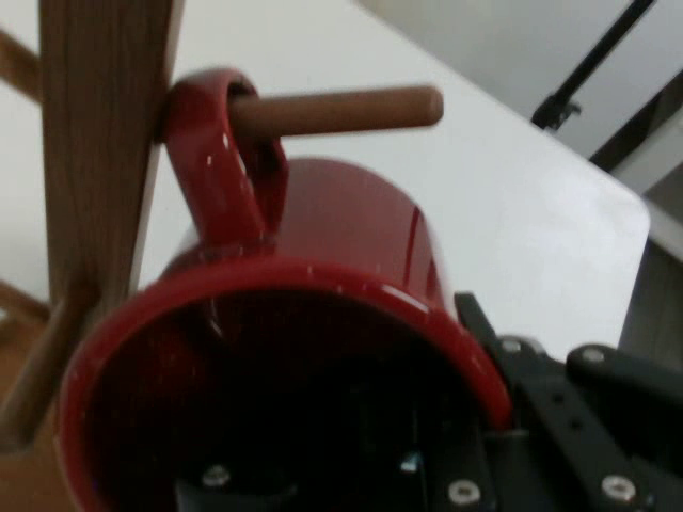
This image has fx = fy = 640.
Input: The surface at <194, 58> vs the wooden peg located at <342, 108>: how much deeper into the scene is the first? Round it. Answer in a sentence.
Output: The difference in camera distance, the surface at <194, 58> minus the wooden peg located at <342, 108>, is 14 in.
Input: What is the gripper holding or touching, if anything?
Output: The gripper is at the rim of a red mug, with part of it inside the mug.
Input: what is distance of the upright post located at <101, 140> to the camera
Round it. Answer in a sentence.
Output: Seen from the camera, the upright post located at <101, 140> lies at a depth of 6 in.
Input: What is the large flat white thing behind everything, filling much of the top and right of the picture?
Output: A white tabletop
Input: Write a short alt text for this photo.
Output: A red mug hangs by its handle from a wooden peg rack, with a black gripper at its rim.
